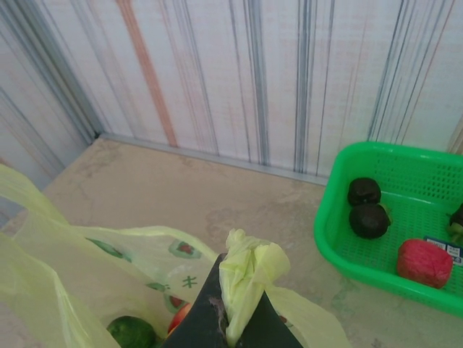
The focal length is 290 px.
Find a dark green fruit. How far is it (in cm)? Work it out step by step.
Pixel: (364, 188)
Edge pixels: (361, 177), (365, 203)
Apparent size = √((365 − 361)² + (203 − 177)²) = 26 px
True size ≈ 5.0 cm
Depth = focal length × true size ÷ apparent size = 290 × 5.0 ÷ 26 = 55.8 cm
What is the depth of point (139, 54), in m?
0.62
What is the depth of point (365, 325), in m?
0.41
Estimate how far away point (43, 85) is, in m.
0.74
